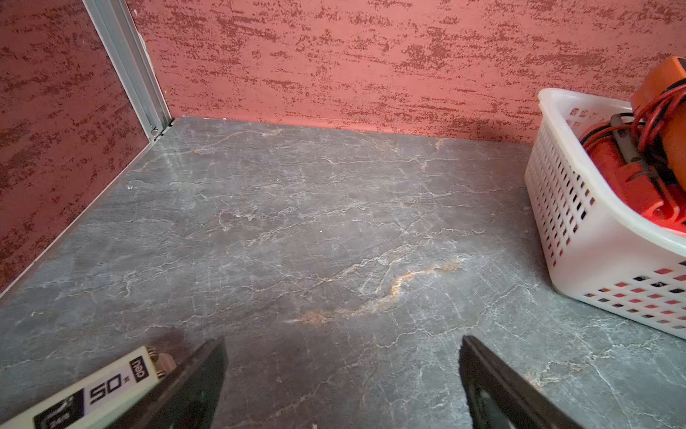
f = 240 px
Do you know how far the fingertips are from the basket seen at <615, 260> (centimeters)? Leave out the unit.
20.7
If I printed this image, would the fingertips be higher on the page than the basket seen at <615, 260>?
no
